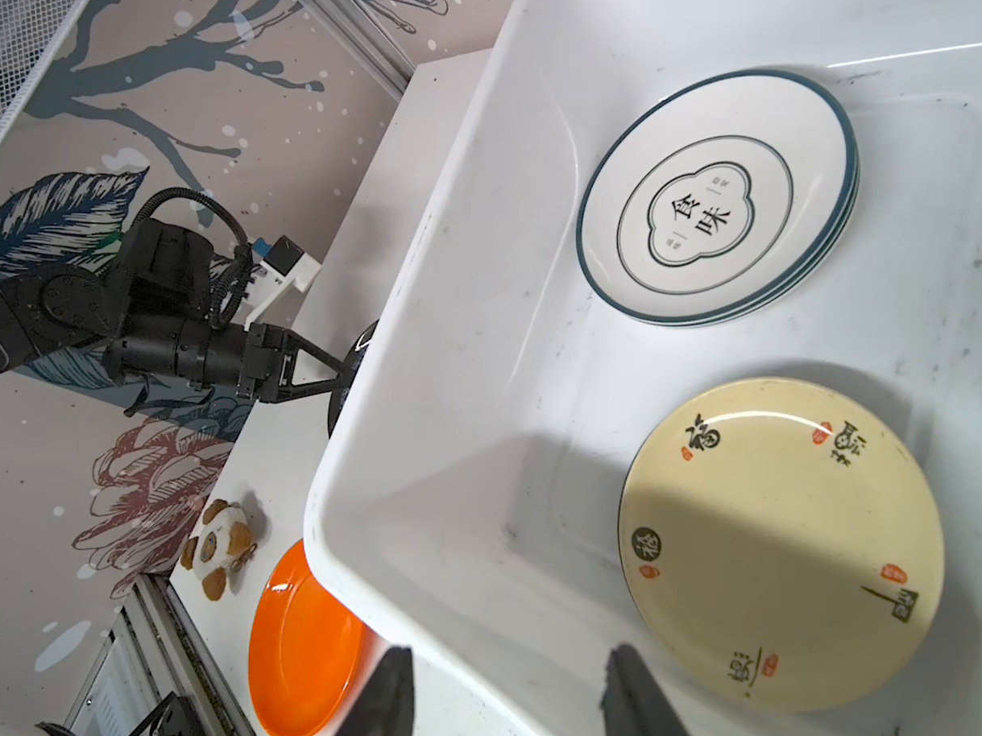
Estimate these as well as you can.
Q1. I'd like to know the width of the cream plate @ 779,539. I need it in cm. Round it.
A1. around 15 centimeters

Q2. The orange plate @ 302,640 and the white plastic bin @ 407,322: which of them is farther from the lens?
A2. the orange plate

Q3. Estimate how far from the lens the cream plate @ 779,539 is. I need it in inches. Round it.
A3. around 11 inches

